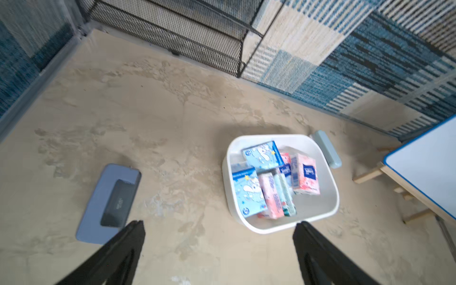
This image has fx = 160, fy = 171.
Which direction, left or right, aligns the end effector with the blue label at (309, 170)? right
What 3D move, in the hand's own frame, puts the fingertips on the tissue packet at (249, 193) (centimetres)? right by 5.0cm; down by 12.0cm; forward by 14.7cm
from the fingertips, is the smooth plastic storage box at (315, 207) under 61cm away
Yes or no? yes
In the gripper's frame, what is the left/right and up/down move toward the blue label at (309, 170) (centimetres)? right by 19.4cm; down by 12.9cm
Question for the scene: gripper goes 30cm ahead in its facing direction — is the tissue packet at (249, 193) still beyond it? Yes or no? no
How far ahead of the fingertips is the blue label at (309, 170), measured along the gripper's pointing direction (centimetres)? 21.8cm
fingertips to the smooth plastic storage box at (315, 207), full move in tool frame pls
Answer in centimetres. right by 20.2cm; down by 18.7cm; forward by 17.7cm
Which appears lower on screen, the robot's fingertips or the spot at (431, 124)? the robot's fingertips
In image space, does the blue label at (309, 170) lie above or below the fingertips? above
